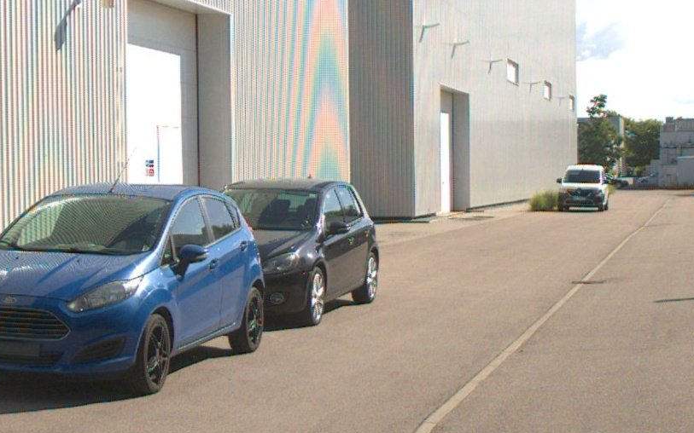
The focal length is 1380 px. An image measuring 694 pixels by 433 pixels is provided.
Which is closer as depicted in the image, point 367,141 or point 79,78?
point 79,78

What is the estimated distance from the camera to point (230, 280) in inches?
460

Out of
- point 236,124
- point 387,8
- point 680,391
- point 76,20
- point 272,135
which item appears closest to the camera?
point 680,391

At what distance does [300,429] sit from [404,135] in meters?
35.1

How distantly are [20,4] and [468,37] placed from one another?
124 ft

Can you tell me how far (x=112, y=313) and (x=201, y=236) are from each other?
7.27 feet

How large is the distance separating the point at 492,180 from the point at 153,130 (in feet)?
124

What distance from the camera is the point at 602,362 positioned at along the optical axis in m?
11.7

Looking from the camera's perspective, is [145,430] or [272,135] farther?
[272,135]

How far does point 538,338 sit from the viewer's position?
1381cm

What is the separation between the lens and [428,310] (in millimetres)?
16330

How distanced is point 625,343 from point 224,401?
4774 millimetres

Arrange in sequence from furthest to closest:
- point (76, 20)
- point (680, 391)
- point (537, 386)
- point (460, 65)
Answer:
point (460, 65) > point (76, 20) > point (537, 386) > point (680, 391)

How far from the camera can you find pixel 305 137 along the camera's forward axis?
103ft

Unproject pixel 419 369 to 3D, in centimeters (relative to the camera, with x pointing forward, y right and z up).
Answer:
(1141, 59, -120)

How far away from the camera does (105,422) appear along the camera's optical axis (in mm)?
8768

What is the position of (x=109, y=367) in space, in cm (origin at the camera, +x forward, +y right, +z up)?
(959, -167, -101)

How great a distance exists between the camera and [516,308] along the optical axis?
55.4 ft

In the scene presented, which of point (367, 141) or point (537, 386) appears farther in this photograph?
point (367, 141)

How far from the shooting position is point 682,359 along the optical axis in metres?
11.5

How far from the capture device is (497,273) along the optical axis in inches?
886

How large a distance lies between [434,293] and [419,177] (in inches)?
1026

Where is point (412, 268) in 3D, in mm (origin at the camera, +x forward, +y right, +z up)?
(23269, 1093, -820)
